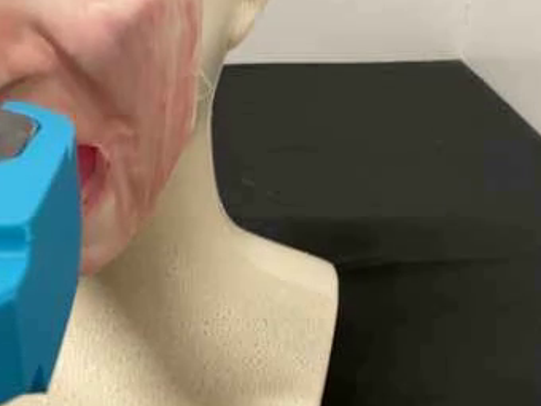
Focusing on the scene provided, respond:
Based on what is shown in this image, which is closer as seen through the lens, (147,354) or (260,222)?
(147,354)

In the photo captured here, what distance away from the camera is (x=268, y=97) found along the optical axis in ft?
2.658

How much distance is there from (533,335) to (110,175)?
0.293 meters

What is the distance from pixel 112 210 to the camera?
247 millimetres

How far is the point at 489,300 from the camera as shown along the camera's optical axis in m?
0.446

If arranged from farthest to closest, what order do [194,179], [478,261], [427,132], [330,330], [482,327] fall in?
1. [427,132]
2. [478,261]
3. [482,327]
4. [330,330]
5. [194,179]

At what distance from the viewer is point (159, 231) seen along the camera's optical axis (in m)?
0.312

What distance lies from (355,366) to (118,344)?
0.144m

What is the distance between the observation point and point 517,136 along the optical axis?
68.4cm

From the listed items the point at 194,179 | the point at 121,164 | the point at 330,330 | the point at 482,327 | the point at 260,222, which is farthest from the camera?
the point at 260,222

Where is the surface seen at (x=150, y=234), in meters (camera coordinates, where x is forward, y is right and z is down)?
(0.311, -0.054, 0.015)

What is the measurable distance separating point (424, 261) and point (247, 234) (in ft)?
0.580

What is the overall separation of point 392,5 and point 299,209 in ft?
1.413

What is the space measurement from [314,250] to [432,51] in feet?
1.630

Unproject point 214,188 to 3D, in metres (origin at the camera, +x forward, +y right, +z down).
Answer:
(0.336, -0.028, -0.007)

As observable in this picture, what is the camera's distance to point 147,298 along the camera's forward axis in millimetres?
317

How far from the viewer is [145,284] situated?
31.6 cm

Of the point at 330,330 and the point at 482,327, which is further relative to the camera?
the point at 482,327

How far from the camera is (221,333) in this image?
0.324m

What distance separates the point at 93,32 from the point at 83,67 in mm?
10

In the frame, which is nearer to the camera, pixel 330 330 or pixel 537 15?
pixel 330 330

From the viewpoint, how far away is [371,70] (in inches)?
34.84

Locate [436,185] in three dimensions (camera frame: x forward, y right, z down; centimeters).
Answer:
(59.5, 14.5, -1.5)
